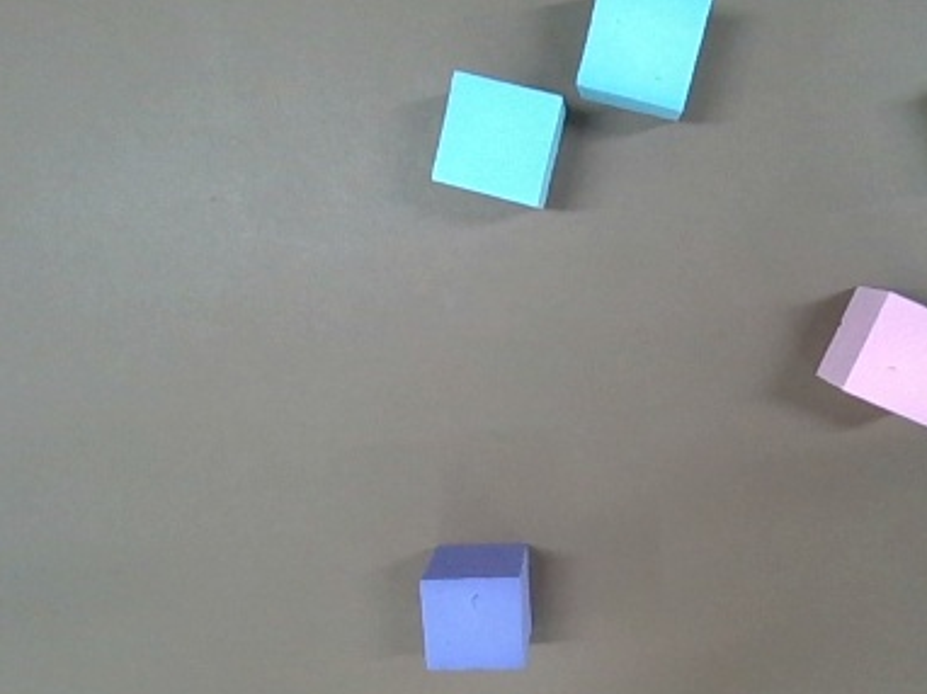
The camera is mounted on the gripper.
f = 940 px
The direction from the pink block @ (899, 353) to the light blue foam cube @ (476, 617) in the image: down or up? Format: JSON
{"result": "down"}

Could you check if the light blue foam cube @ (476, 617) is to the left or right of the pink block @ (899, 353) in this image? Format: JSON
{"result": "left"}

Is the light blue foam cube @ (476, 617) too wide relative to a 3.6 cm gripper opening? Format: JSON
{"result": true}

